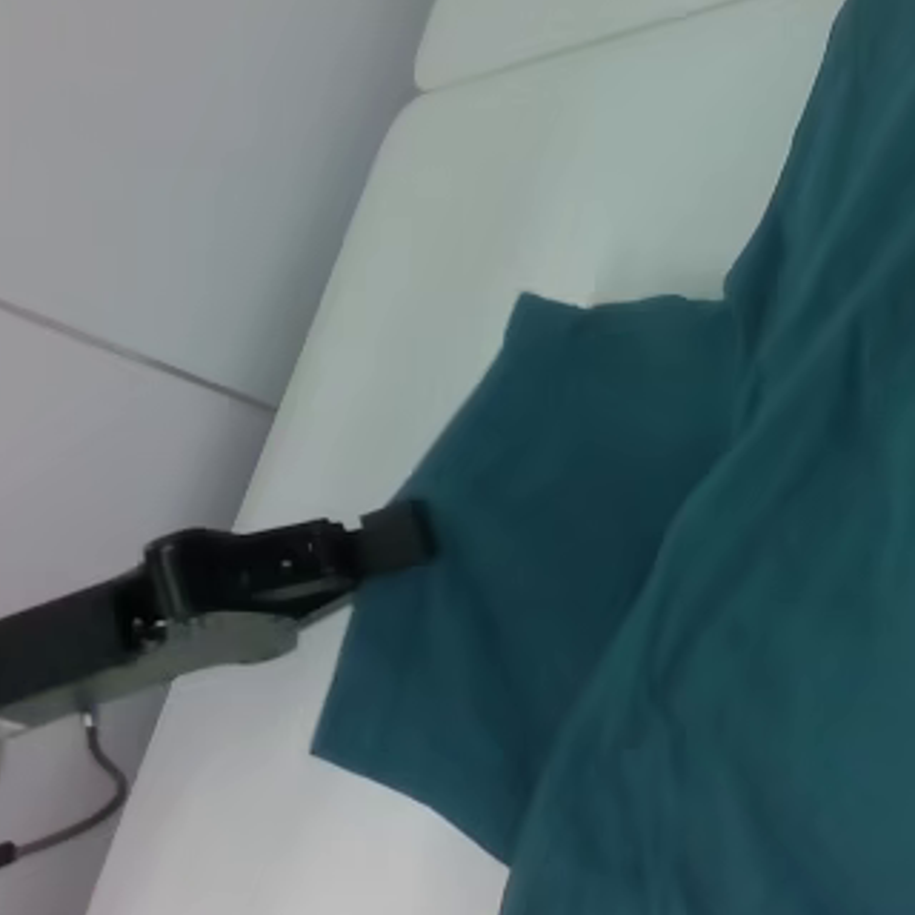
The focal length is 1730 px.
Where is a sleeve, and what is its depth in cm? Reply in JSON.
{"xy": [556, 481], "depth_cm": 55.8}
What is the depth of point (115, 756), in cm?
86.4
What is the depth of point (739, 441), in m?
0.516
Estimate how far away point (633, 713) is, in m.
0.512
